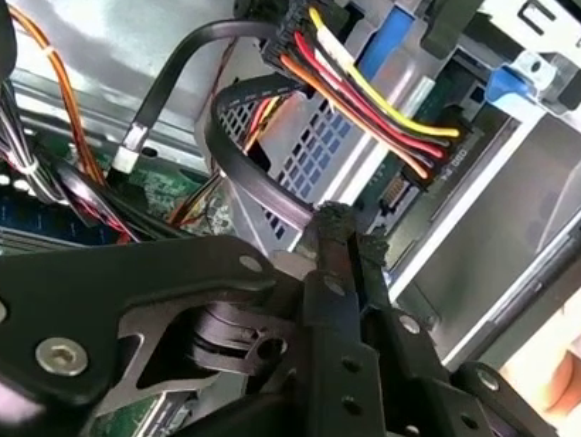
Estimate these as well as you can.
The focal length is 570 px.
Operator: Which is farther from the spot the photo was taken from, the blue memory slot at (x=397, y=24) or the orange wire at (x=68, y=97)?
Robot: The orange wire
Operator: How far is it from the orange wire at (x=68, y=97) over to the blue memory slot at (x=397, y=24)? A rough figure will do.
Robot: About 6 inches
